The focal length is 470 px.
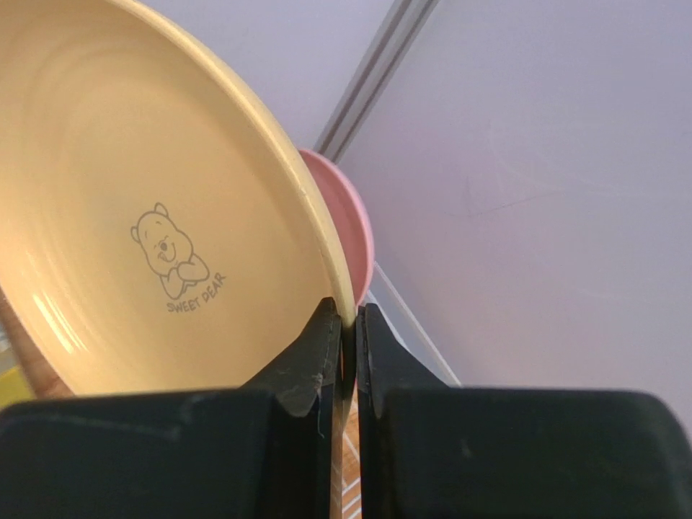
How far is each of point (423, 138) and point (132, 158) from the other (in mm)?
428

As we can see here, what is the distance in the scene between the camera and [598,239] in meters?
0.43

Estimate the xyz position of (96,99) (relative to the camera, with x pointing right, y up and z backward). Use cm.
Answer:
(-8.6, 5.5, -16.0)

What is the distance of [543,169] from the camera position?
452mm

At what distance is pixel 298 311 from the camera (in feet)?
0.51

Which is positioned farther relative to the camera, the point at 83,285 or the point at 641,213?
the point at 641,213

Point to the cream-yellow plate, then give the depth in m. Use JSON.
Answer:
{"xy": [135, 217], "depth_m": 0.180}

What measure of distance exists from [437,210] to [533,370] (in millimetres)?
214

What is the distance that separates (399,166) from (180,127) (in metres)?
0.45

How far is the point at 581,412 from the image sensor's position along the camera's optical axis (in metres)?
0.03

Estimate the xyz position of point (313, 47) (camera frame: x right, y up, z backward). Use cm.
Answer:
(-3.4, 22.6, -49.4)

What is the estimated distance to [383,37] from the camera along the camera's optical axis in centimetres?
51.8

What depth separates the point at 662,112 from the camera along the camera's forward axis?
14.43 inches

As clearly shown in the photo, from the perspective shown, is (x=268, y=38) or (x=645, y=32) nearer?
(x=645, y=32)

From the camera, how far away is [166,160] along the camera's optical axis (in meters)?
0.16

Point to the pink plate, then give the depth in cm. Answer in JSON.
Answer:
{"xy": [351, 232], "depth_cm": 45.7}

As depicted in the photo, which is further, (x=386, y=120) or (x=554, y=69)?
(x=386, y=120)

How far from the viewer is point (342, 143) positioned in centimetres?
63.9

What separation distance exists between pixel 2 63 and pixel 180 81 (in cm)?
6.2
